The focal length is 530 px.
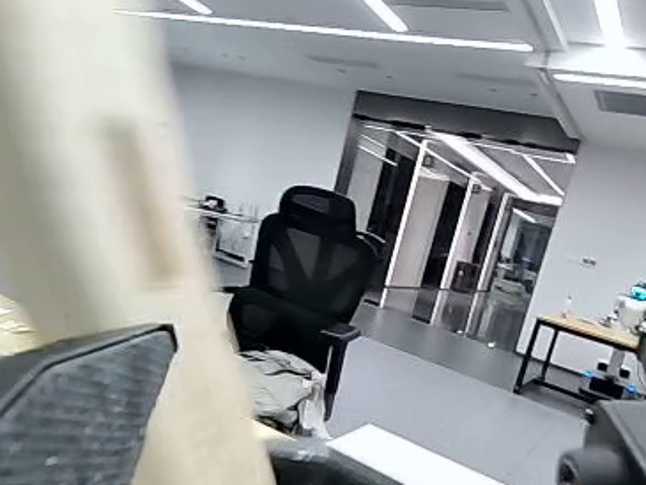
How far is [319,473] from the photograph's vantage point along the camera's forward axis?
150mm

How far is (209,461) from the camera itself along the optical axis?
11.4cm

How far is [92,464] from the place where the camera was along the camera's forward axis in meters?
0.073

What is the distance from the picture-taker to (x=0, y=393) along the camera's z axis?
0.204 ft

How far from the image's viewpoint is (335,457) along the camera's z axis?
6.11 inches

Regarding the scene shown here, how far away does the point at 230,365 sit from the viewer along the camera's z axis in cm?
13.6

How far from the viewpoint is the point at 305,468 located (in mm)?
150

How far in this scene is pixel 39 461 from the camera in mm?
63
